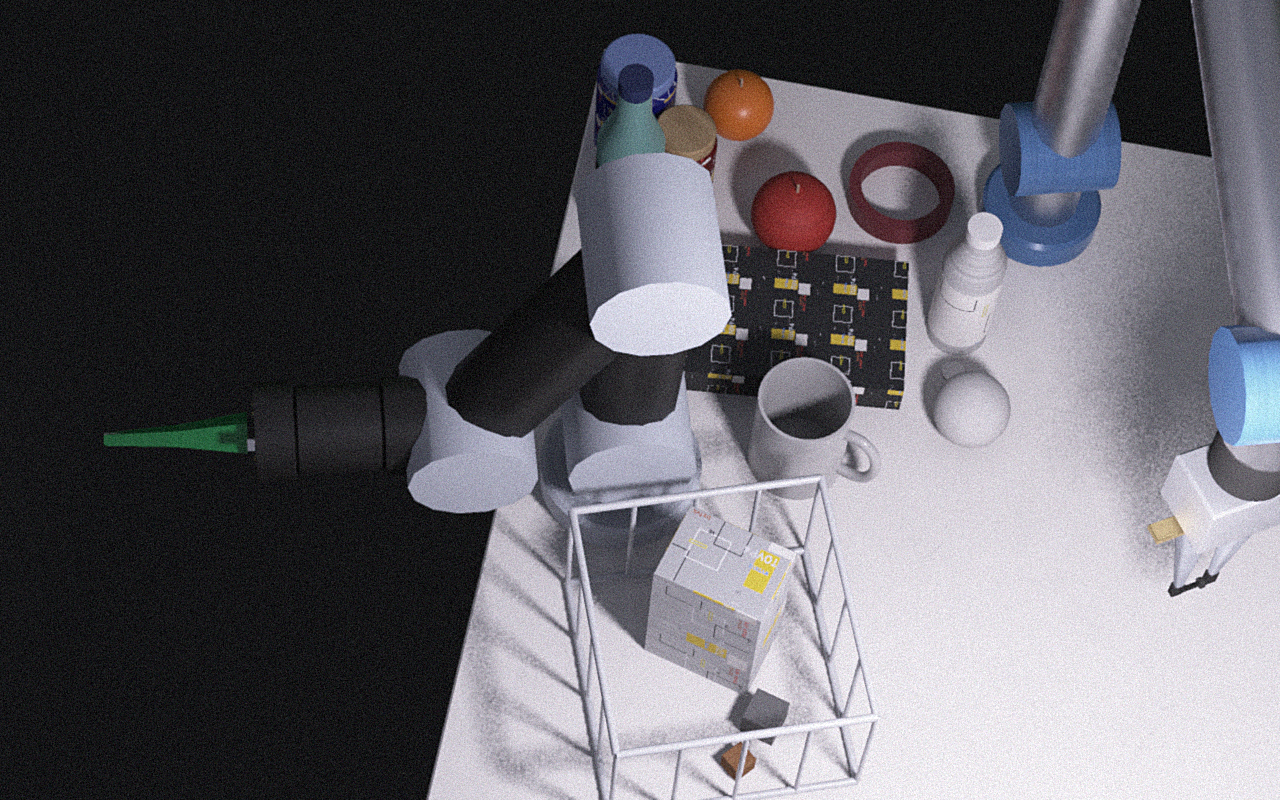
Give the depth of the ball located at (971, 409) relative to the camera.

approximately 8.0 ft

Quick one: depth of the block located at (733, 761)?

approximately 7.6 ft

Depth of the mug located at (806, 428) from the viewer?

approximately 8.1 ft

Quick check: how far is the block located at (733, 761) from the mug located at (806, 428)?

approximately 1.1 ft

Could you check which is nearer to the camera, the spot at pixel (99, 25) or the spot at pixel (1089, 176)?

the spot at pixel (1089, 176)

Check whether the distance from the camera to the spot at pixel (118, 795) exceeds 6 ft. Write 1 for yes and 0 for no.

1

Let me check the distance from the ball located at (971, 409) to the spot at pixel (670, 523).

approximately 0.9 ft

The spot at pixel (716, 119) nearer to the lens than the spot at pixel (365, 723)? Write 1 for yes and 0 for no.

1

